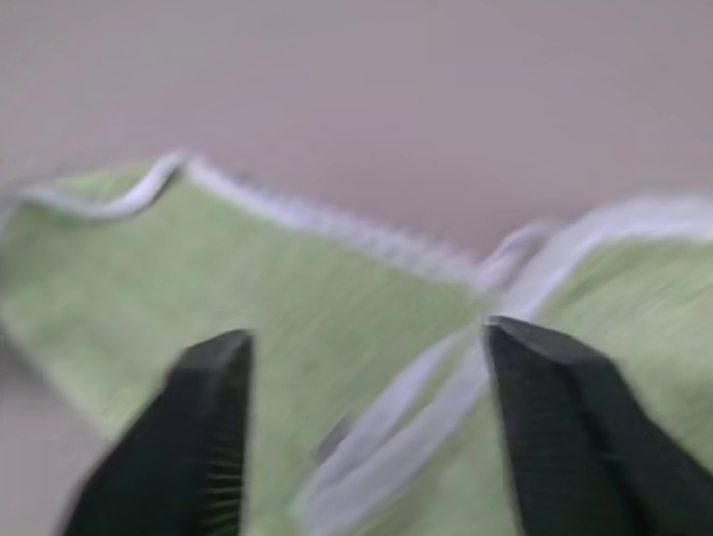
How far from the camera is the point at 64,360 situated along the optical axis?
248 mm

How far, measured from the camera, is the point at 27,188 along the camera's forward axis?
0.352 m

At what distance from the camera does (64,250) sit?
11.89 inches

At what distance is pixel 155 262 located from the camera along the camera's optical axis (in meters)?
0.276

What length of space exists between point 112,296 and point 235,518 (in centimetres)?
21.4

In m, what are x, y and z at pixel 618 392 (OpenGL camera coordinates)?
(0.030, -0.014, -0.075)

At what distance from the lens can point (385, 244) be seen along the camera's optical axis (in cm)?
24.0

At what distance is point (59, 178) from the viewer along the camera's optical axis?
34.9 centimetres

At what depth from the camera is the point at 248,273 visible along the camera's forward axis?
253 millimetres

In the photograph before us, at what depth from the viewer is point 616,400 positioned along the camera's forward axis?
0.073 metres

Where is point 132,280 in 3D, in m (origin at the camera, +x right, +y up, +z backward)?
(-0.096, -0.005, -0.272)

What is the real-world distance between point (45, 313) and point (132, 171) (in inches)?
3.58

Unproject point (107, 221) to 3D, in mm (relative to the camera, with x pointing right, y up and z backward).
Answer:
(-121, 23, -310)

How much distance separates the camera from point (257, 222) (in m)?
0.275
